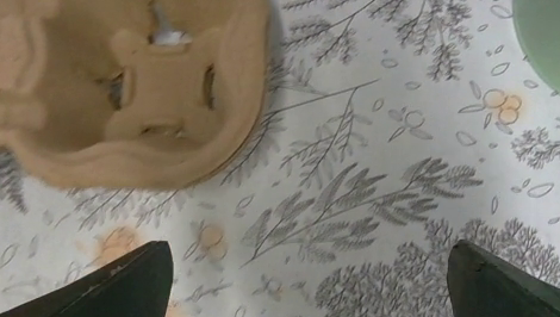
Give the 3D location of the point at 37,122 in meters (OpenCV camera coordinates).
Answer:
(-0.096, -0.014, 0.212)

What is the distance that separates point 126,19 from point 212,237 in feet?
0.344

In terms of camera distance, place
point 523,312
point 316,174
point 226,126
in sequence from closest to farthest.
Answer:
point 523,312 < point 226,126 < point 316,174

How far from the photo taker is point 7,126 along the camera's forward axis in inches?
8.25

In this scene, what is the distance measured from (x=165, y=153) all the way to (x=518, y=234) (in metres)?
0.150

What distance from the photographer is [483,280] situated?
11.6 centimetres

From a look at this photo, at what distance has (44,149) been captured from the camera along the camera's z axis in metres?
0.203

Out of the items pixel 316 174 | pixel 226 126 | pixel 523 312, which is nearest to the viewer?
pixel 523 312

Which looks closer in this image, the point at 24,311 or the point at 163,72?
the point at 24,311

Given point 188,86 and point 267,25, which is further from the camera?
point 188,86

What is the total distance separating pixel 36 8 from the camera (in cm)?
22.1

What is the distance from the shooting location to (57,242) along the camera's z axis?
9.76 inches

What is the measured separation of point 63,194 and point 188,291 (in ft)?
0.257

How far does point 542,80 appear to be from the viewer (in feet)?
0.742

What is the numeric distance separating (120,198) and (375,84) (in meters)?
0.131

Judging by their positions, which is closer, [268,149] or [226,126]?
[226,126]

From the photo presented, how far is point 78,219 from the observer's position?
24.9 cm

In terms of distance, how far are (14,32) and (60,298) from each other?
0.495ft

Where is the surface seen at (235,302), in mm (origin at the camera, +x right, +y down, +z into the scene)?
(-20, 64, 228)

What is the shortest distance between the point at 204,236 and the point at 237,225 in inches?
0.64

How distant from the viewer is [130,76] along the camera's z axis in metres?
0.246

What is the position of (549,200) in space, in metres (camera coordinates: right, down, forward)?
(0.117, 0.018, 0.215)

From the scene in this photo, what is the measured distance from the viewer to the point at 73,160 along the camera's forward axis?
197 millimetres
